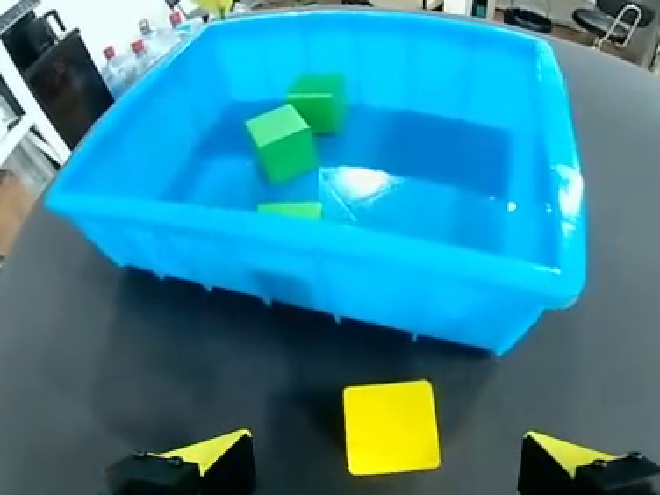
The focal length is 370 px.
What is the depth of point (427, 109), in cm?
21.9
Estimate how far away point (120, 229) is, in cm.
12.9
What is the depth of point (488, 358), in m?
0.16
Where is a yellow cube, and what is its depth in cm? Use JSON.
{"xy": [392, 427], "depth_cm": 11.7}
